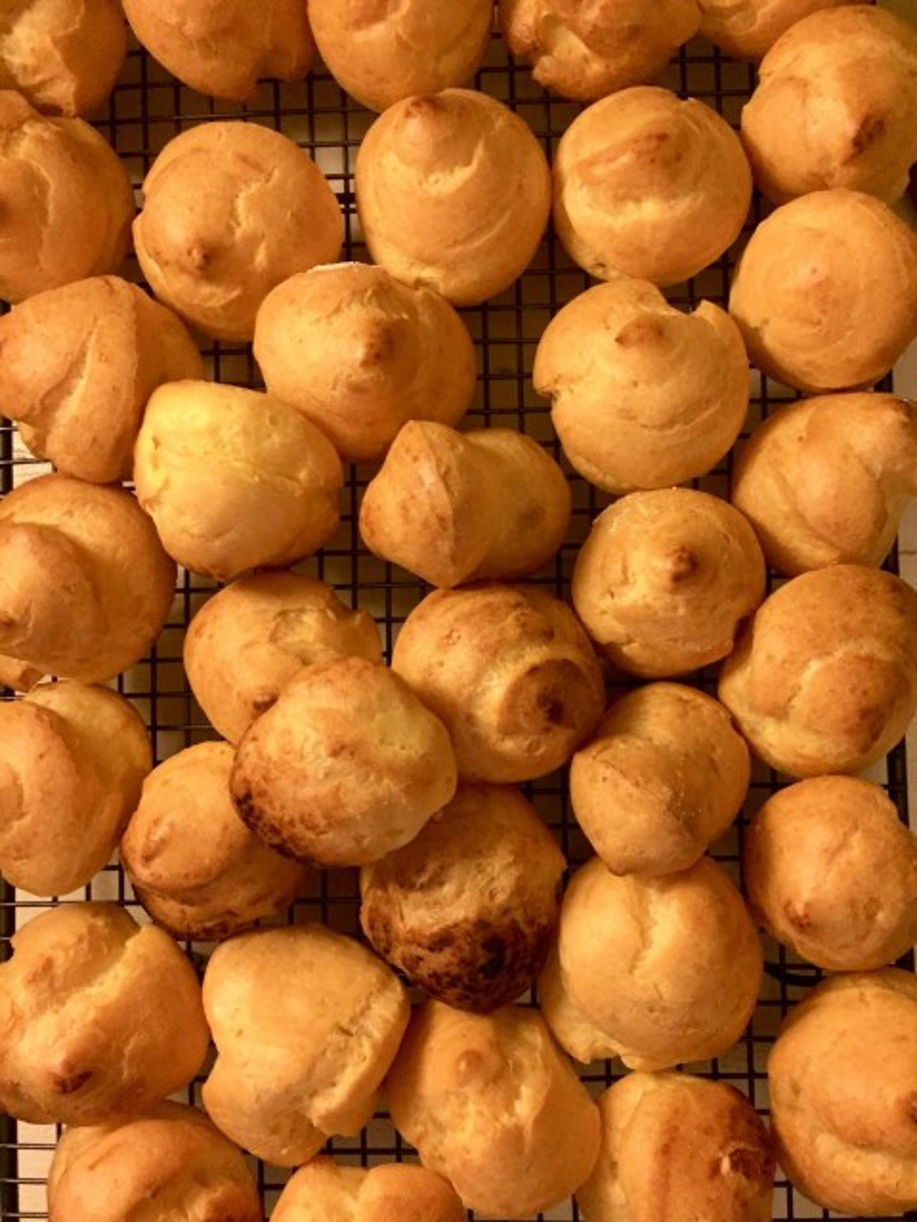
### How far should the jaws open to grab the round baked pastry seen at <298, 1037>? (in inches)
2.1

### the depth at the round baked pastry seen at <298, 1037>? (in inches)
17.8

